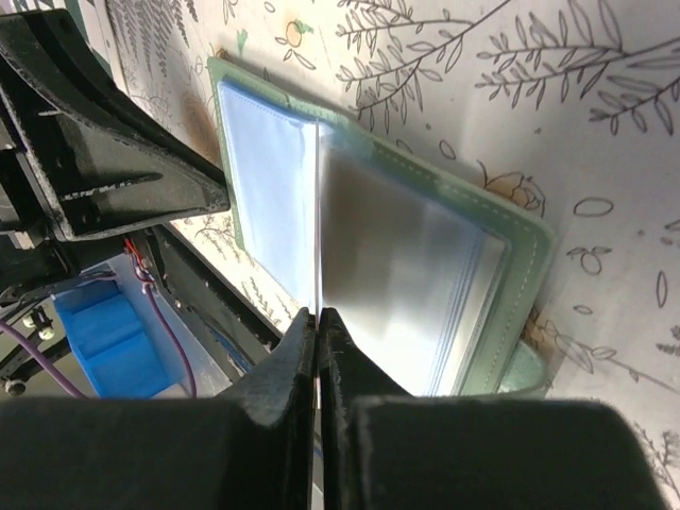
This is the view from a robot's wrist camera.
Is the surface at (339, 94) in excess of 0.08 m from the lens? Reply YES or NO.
YES

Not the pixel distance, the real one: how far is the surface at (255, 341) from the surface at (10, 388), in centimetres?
135.0 cm

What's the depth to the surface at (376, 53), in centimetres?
13.0 cm

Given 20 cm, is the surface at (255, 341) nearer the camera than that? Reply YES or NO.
NO

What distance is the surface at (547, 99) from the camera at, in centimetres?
10.0 cm

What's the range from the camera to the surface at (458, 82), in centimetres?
11.4 cm

